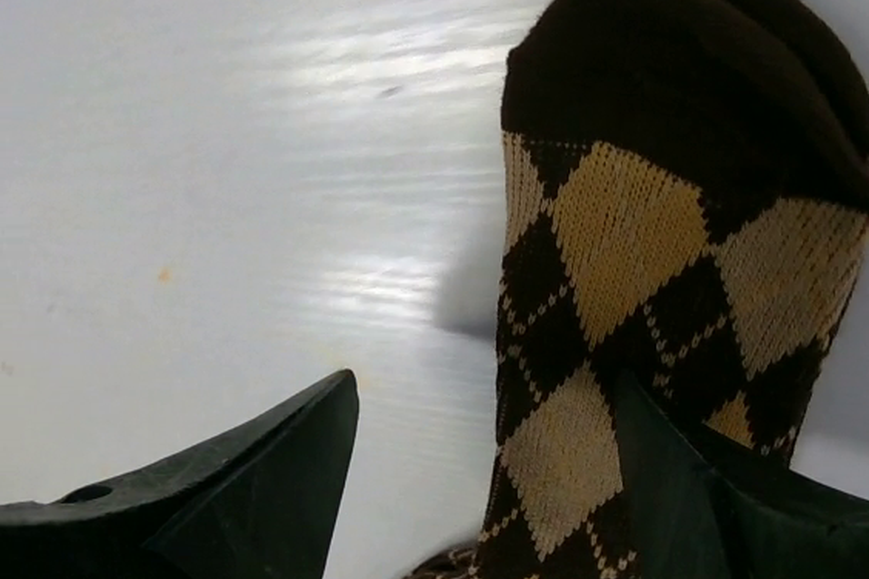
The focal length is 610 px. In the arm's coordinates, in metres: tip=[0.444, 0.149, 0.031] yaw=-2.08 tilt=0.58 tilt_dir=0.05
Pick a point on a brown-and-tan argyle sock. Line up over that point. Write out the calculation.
Brown-and-tan argyle sock: at (694, 153)
Spot straight below the gripper: (489, 381)
Error right in the picture ≈ 0.043 m
Error up in the picture ≈ 0.057 m
Picture right, in the arm's axes = (cos(yaw), sin(yaw)) = (cos(-2.08), sin(-2.08)) = (-0.487, -0.873)
Picture up, in the arm's axes = (-sin(yaw), cos(yaw)) = (0.873, -0.487)
Move = error right × picture right + error up × picture up = 0.043 × (-0.487, -0.873) + 0.057 × (0.873, -0.487) = (0.029, -0.065) m
New position = tip + move = (0.444, 0.149) + (0.029, -0.065) = (0.473, 0.084) m
Distance to move = √(0.029² + (-0.065)²) = 0.071 m
Lined up before moving (within 0.02 m)? 0.071 ≥ 0.02, so no
